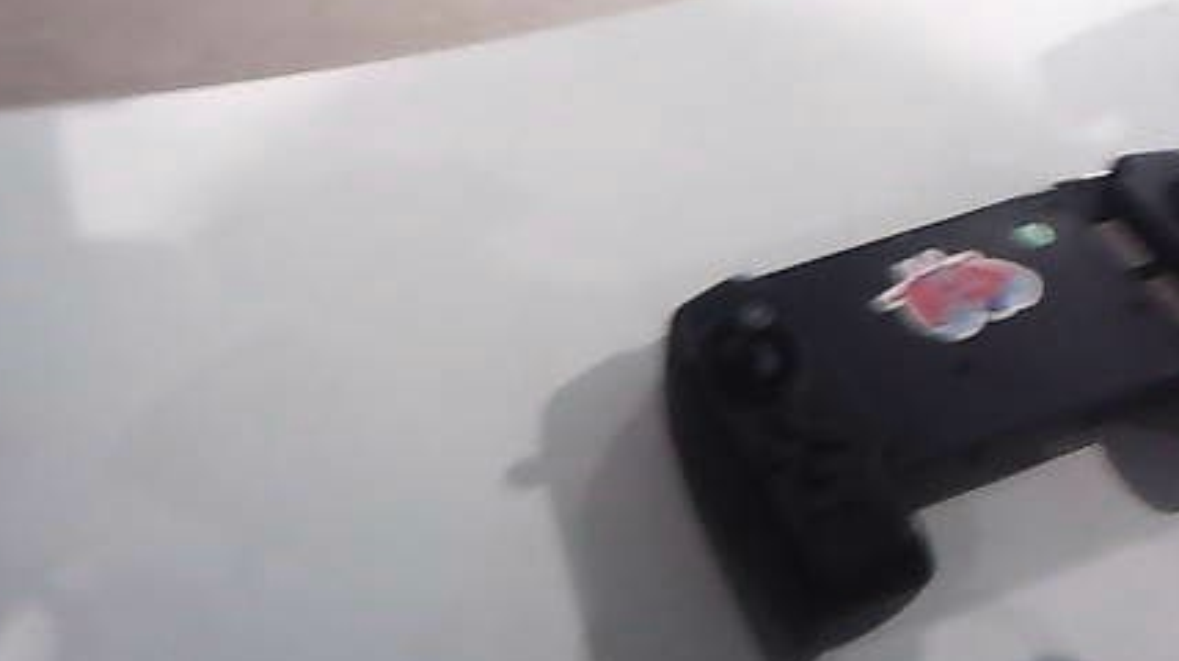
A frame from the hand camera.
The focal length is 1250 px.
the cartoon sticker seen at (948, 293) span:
47 mm
